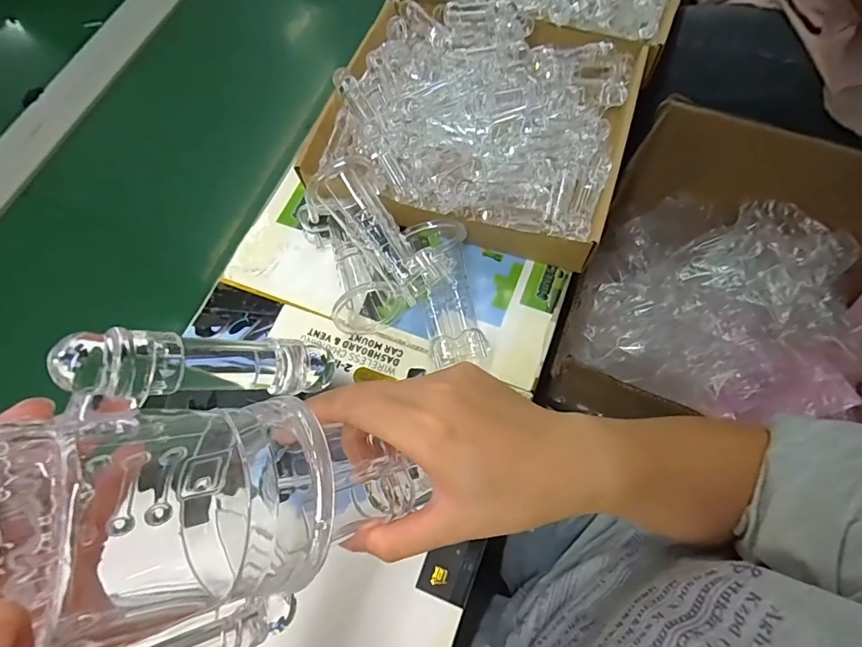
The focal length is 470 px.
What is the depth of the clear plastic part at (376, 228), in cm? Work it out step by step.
Edges: (315, 177), (453, 275)
Physical size ~ 15.6 cm
Size in the image = sqrt((453 - 315)**2 + (275 - 177)**2) = 169 px
Depth = focal length * physical size / size in the image = 470 * 15.6 / 169 = 43.4 cm
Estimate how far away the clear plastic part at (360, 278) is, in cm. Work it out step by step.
Edges: (297, 209), (401, 315)
Physical size ~ 14.4 cm
Size in the image = sqrt((401 - 297)**2 + (315 - 209)**2) = 148 px
Depth = focal length * physical size / size in the image = 470 * 14.4 / 148 = 45.7 cm
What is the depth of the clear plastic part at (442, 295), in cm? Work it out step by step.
Edges: (430, 221), (460, 362)
Physical size ~ 13.4 cm
Size in the image = sqrt((460 - 430)**2 + (362 - 221)**2) = 144 px
Depth = focal length * physical size / size in the image = 470 * 13.4 / 144 = 43.7 cm
